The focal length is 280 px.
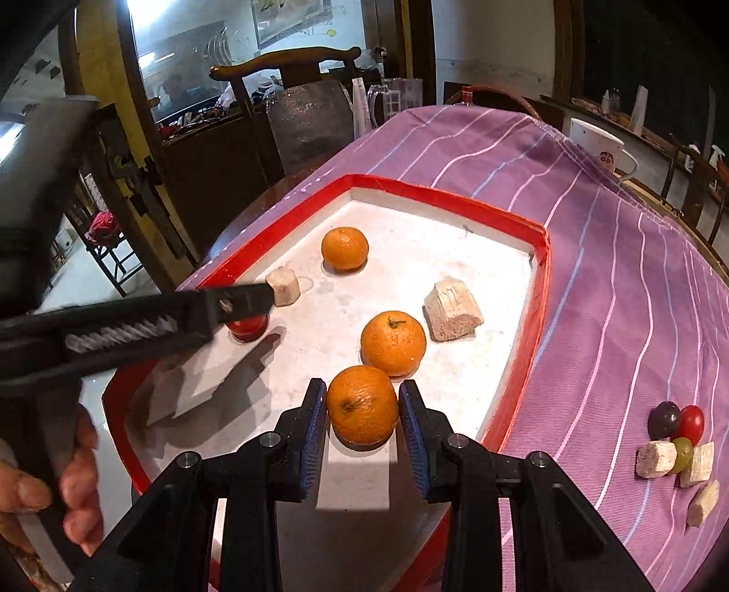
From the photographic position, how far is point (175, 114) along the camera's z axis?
2.464 feet

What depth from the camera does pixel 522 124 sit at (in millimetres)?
295

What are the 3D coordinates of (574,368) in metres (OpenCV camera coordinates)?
(0.134, 0.034, 0.135)

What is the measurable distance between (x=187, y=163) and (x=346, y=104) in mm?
630

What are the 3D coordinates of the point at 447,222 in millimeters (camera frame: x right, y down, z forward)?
(79, -83, 236)

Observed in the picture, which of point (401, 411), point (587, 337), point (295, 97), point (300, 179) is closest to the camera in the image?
point (401, 411)

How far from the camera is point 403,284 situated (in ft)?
0.640

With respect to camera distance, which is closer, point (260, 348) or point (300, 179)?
point (260, 348)

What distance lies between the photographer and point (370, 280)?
0.200m

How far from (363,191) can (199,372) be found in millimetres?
224

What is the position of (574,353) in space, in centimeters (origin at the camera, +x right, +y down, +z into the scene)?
(13.8, 2.5, 14.1)

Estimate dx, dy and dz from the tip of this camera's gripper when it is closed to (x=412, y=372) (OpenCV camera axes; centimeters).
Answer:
(2.8, -0.4, 2.2)

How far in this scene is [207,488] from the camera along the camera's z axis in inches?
2.33

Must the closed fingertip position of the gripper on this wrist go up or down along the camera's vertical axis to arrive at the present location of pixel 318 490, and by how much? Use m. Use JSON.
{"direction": "down", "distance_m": 0.049}

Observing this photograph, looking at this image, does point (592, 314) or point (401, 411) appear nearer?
point (401, 411)

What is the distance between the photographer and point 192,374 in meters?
0.163

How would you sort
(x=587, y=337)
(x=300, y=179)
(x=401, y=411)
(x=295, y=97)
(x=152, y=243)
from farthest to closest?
(x=152, y=243) → (x=295, y=97) → (x=300, y=179) → (x=587, y=337) → (x=401, y=411)

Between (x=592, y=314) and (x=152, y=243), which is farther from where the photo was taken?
(x=152, y=243)

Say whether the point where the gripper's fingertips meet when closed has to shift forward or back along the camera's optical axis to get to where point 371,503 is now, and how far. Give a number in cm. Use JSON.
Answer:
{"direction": "back", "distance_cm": 2.0}

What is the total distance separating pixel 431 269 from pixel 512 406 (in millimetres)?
121

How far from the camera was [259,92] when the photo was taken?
832mm

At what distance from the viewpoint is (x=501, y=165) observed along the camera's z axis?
27.9 cm

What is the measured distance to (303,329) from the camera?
17.9cm

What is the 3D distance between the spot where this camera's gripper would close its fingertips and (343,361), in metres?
0.034

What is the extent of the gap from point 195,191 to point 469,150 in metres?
1.011

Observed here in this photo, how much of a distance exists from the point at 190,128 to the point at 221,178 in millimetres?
262
